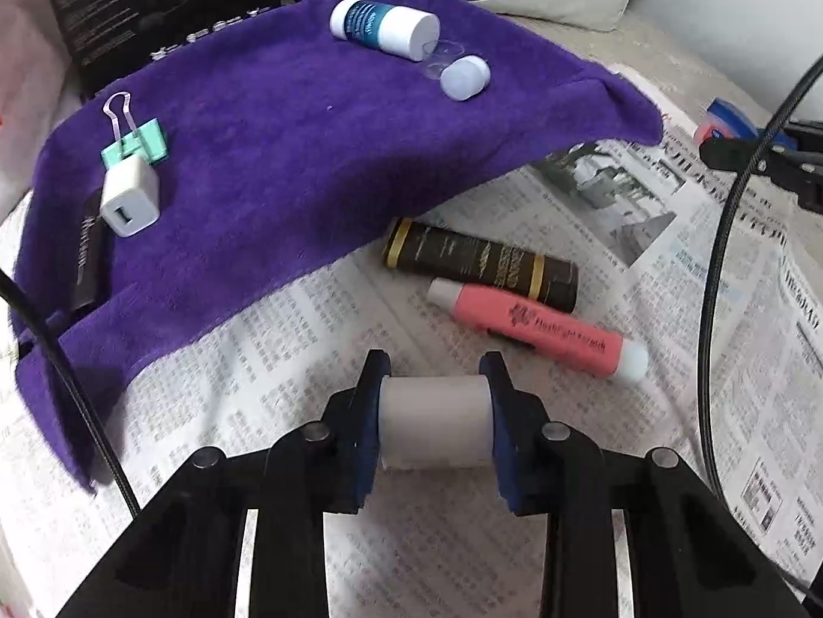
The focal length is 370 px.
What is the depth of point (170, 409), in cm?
11.0
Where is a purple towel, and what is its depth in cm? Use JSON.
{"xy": [296, 139], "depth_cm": 17.9}
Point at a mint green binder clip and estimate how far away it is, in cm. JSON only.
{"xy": [137, 146], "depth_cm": 15.7}
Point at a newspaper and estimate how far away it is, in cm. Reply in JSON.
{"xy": [739, 362], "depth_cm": 12.3}
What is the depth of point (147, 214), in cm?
14.1
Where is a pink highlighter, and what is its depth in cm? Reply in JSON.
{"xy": [538, 331], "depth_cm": 12.6}
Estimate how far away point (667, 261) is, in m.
0.159
